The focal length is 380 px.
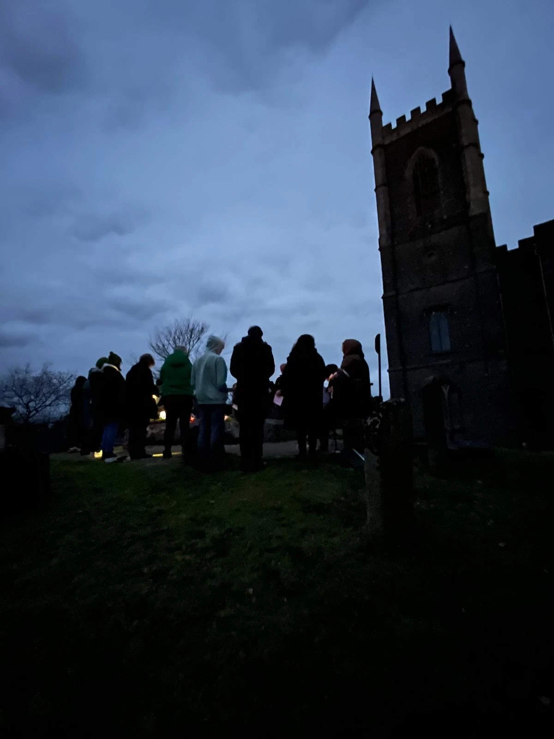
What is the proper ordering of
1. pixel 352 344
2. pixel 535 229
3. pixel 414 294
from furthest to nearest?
pixel 414 294 > pixel 535 229 > pixel 352 344

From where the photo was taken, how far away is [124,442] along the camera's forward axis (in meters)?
9.70

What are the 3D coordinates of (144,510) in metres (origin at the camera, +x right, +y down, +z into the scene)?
(-1.43, 1.52, 4.05)

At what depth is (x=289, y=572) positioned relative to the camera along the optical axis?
2820mm

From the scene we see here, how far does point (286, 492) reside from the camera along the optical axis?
4.24 metres

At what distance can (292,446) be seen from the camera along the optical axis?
8555 mm

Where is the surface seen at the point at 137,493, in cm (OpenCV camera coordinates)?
(-170, 151, 459)

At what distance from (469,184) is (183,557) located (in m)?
20.1

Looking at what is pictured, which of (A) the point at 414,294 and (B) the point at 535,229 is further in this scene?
(A) the point at 414,294

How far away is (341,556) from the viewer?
297cm

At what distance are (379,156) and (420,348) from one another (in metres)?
11.1

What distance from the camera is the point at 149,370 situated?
22.2 ft

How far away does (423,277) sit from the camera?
723 inches

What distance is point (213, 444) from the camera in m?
5.48

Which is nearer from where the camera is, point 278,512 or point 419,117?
point 278,512

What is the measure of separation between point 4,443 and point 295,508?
12.2 feet

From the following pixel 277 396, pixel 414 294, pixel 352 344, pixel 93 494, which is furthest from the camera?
pixel 414 294

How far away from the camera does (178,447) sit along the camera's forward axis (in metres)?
9.29

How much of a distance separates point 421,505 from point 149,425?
25.3 feet

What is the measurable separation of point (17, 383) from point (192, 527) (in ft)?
148

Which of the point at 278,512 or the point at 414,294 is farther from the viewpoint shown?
the point at 414,294

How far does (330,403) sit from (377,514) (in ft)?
8.74

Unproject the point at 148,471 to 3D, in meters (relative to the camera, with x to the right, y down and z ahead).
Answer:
(-1.84, 1.47, 5.39)
